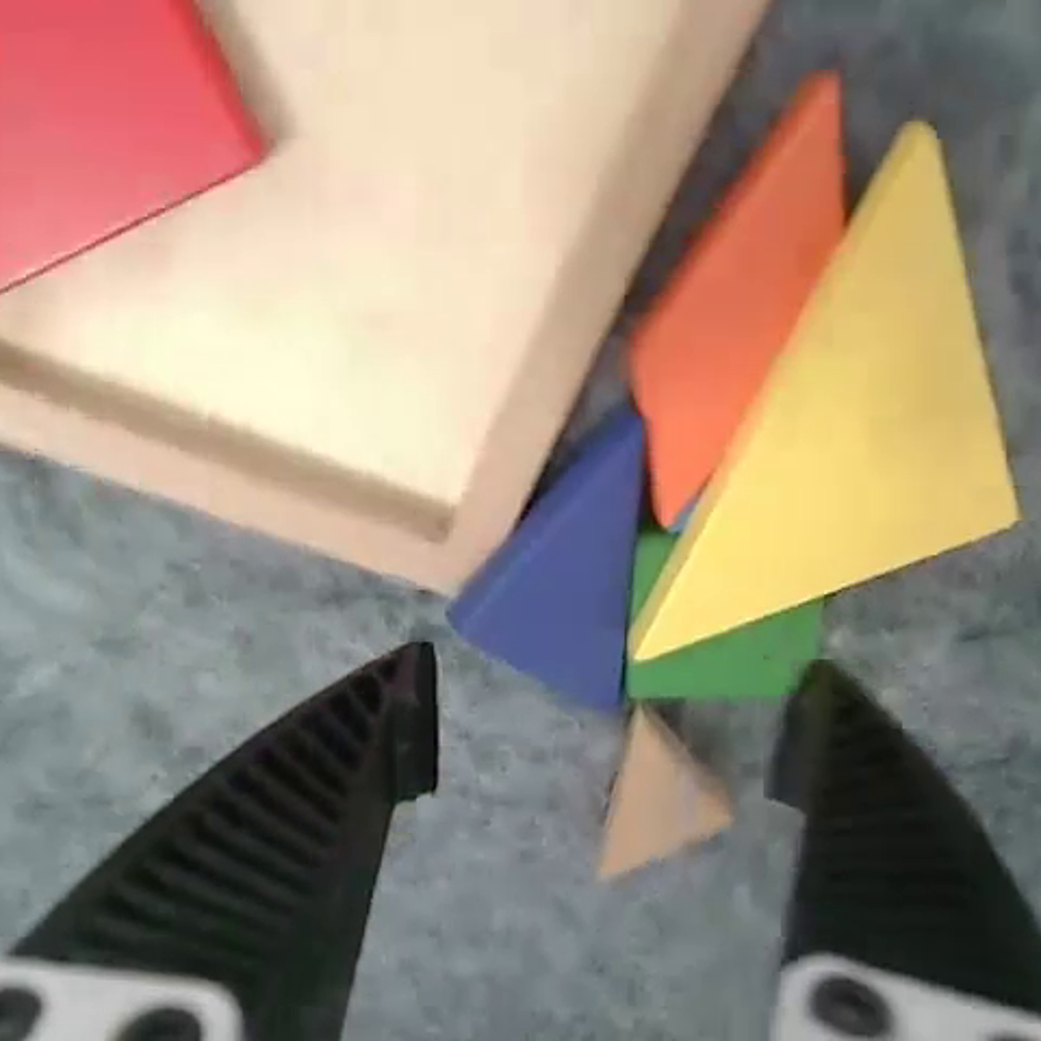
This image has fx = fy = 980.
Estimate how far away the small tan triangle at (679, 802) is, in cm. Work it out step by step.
True size ≈ 2.5 cm
Edge pixels: (613, 789), (732, 813)
Size in the image = √((732 - 613)² + (813 - 789)²) = 121 px
Depth = focal length · true size / size in the image = 980 · 2.5 / 121 = 20.2 cm
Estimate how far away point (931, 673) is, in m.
0.195
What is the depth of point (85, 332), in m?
0.165
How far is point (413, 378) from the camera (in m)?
0.168
